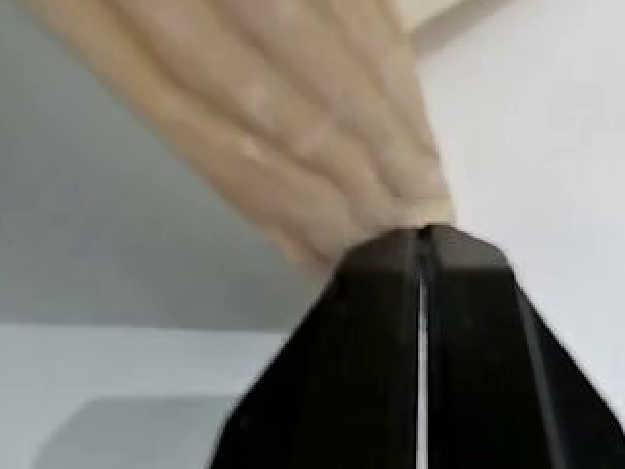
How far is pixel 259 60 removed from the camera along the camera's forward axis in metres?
0.070

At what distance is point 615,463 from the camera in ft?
0.186

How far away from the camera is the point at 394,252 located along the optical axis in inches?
3.13

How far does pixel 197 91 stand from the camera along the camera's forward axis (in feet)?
0.234

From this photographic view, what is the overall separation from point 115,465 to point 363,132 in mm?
70

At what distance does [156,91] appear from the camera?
7.1 cm

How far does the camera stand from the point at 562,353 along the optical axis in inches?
2.60

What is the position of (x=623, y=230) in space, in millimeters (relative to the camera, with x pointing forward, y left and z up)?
(109, -58, 1)

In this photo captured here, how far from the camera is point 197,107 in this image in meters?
0.072

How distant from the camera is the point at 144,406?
4.42 inches

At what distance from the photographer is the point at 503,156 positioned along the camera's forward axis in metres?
0.121

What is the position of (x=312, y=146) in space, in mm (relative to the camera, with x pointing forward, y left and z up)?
(79, 0, 11)

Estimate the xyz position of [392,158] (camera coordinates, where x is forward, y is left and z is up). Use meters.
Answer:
(0.085, -0.011, 0.010)
